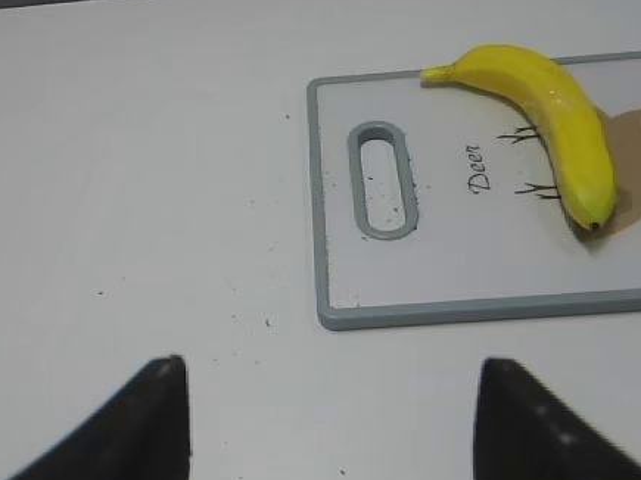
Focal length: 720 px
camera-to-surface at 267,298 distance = 0.431 m
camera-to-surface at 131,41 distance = 0.614 m
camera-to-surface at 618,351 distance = 0.393 m
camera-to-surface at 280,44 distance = 0.596 m
